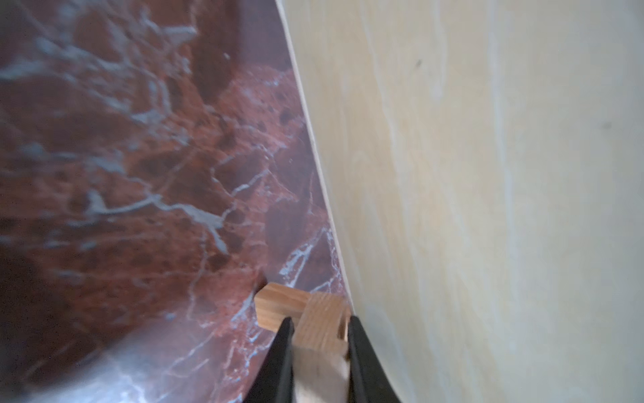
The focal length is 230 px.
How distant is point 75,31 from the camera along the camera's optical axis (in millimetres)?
65

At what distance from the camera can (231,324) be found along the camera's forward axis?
0.114m

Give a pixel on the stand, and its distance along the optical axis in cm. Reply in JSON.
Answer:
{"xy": [322, 311], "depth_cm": 8.6}

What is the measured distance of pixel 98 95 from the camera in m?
0.070

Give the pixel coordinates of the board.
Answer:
(488, 175)

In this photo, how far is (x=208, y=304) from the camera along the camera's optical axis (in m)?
0.104

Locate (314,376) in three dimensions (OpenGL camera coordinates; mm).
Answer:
(-2, -52, -71)

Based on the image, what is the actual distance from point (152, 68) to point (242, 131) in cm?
3.8

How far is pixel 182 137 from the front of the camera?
88 millimetres

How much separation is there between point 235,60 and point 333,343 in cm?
11.3

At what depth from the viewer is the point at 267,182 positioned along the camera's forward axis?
0.121 m

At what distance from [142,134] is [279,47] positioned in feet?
0.252

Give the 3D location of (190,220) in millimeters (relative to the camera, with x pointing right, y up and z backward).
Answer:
(-54, -8, -94)

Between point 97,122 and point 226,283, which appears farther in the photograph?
point 226,283

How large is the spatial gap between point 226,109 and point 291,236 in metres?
0.074

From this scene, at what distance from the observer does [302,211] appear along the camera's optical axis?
144 mm

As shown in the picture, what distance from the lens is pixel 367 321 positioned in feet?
0.621

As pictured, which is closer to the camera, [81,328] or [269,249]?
[81,328]

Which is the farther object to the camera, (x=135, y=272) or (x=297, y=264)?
(x=297, y=264)
